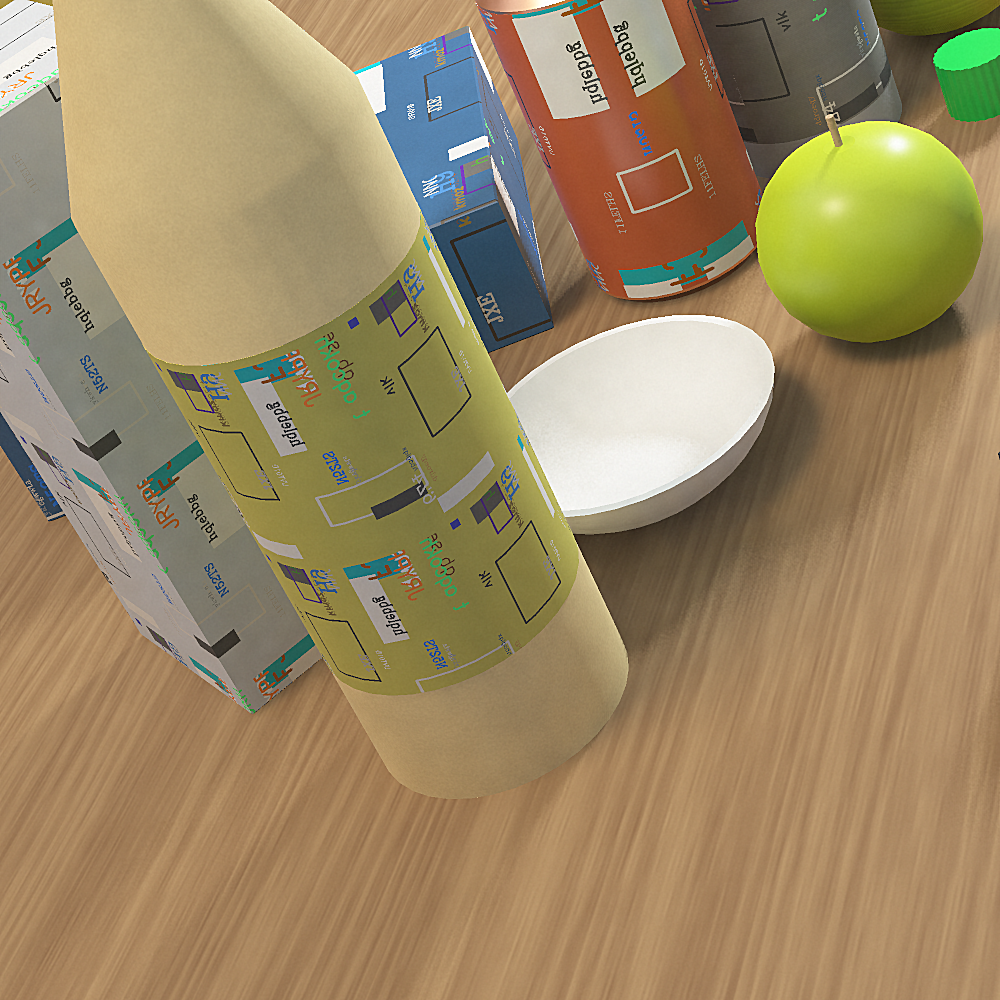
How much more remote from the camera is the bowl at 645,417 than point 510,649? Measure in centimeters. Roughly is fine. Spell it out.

thirteen centimetres

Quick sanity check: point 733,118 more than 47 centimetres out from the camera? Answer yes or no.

yes

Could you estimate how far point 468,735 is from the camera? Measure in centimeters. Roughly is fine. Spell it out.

fifty-eight centimetres

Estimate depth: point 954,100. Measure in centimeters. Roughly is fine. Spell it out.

seventy-seven centimetres

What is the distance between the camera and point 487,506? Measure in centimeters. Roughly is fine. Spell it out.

fifty-five centimetres

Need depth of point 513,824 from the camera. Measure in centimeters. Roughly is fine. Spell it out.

fifty-eight centimetres

